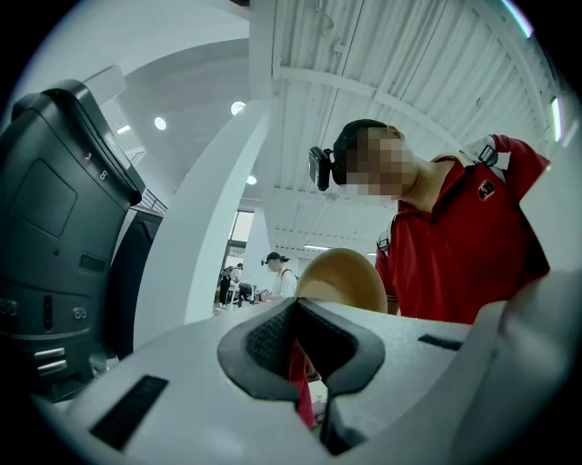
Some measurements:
> Relative to the camera, is the bowl near 345,277 farther off than point 356,207? Format: JSON
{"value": false}
> So how far away from us is point 248,224 in this picture in centimeters? Format: JSON
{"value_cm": 613.9}
> Which is the far one, point 195,297 or point 296,236? Format: JSON
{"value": "point 296,236"}
> I'd like the distance from the camera to point 398,128. In centimeters, please. Format: JSON
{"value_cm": 129.8}
> In this picture, how far from the camera is point 192,182 in centimeters? Format: JSON
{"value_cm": 55.0}
> the depth at point 256,108 in centimeters? Format: JSON
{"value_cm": 94.8}
> If you measured straight from point 192,182 to point 398,128 with a ruler, what would you get in centimeters? Format: JSON
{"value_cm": 232.7}
